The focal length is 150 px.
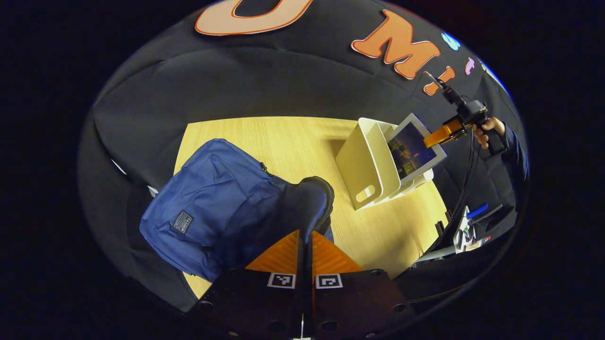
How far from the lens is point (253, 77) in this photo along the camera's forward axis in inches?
14.04

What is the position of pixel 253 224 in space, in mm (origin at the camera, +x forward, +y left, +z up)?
(265, 91, -112)

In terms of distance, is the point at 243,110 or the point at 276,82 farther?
the point at 243,110

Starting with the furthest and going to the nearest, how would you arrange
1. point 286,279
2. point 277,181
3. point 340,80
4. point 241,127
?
point 241,127 > point 340,80 > point 277,181 > point 286,279

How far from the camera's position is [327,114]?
0.621 meters

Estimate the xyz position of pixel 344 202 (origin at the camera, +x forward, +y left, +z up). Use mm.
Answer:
(448, -134, -105)

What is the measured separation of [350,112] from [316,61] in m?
0.355

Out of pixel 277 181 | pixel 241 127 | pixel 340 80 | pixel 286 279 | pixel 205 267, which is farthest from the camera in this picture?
pixel 241 127

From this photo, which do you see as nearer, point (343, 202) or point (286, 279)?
point (286, 279)

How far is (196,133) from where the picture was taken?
1.447 ft

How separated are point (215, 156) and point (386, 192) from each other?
1.556ft

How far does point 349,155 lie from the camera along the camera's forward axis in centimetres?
46.1

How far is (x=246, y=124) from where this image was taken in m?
0.526

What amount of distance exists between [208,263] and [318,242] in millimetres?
231

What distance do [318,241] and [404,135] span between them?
1.381 ft

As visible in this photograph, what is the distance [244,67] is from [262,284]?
49.8 cm

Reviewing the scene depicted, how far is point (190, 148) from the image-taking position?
0.406m

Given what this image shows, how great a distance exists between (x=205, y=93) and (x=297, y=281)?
54.3 cm

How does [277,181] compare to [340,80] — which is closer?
[277,181]

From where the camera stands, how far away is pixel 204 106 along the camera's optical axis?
39.7cm

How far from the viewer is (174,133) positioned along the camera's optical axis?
1.333ft

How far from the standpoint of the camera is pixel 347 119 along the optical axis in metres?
0.699

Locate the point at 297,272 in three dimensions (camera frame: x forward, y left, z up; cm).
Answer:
(7.4, 0.2, -7.0)
